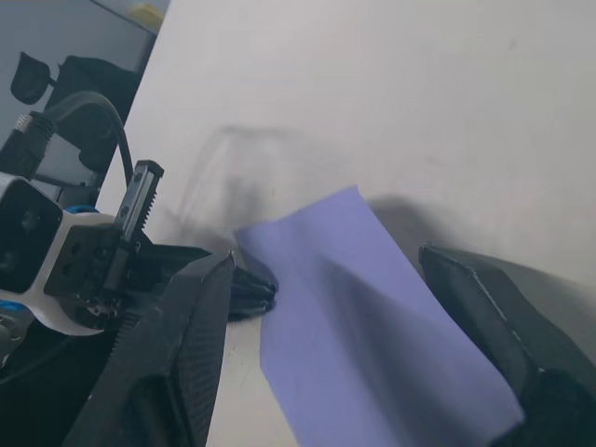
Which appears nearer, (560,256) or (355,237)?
(560,256)

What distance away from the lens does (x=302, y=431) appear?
0.365 ft

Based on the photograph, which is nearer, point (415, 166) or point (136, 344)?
point (136, 344)

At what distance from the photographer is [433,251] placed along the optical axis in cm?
9.4

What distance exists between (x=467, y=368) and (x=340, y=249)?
54 mm

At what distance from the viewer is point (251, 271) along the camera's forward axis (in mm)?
174

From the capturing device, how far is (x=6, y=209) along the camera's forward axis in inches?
5.54

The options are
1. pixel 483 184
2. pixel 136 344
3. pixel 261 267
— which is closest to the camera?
pixel 136 344

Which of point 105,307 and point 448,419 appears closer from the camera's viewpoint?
point 448,419

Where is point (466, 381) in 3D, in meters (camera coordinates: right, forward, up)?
(0.036, 0.076, -0.034)

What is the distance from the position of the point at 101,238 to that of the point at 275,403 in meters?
0.110

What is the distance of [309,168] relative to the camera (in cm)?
16.5

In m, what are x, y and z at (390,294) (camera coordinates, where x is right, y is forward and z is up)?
(0.025, 0.100, -0.020)

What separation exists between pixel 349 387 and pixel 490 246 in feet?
0.178

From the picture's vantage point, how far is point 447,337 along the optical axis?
0.083 meters

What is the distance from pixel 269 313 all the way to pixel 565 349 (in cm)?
10.5

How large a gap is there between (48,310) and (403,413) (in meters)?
0.158

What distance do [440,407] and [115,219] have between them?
168mm

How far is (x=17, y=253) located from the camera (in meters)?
0.148

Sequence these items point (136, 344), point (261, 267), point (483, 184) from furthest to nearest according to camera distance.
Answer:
point (261, 267) > point (483, 184) > point (136, 344)

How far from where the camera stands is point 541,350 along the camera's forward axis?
6.1 cm

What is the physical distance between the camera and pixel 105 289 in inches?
6.43

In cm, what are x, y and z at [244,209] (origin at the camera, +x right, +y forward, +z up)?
(-3.0, 20.5, 0.6)
